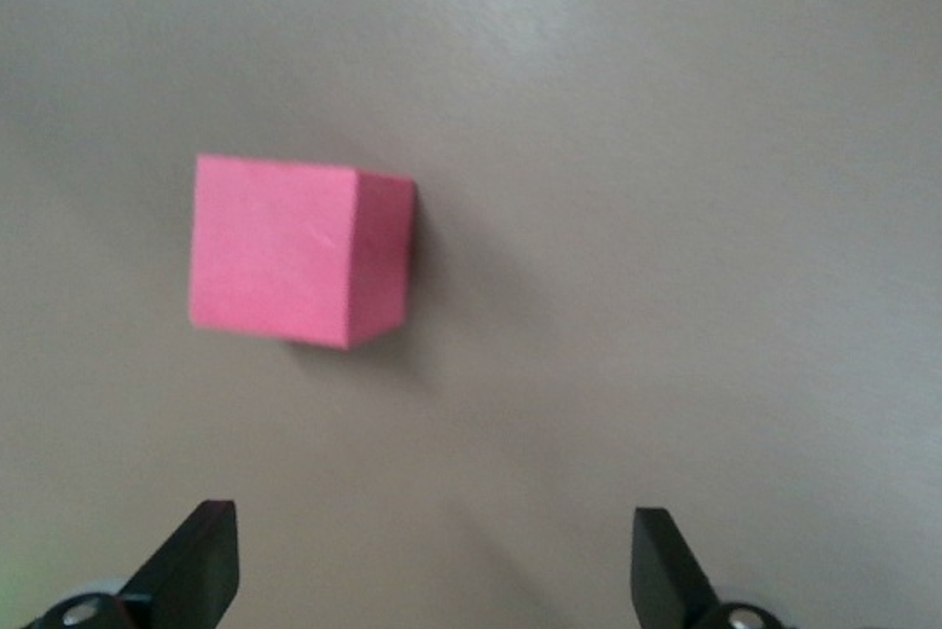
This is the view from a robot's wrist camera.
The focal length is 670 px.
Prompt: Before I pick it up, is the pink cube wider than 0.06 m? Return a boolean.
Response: true

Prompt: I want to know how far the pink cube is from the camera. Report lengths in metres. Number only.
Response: 0.225

